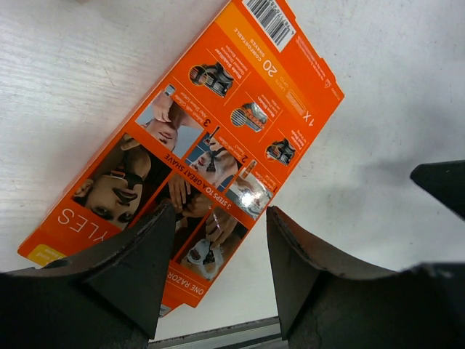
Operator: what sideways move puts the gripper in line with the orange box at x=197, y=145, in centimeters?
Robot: 1.3cm left.
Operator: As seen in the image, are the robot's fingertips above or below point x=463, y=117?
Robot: Below.
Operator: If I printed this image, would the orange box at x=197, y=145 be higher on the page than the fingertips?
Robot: Yes.
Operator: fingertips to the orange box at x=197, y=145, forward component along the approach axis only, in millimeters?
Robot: 28mm.
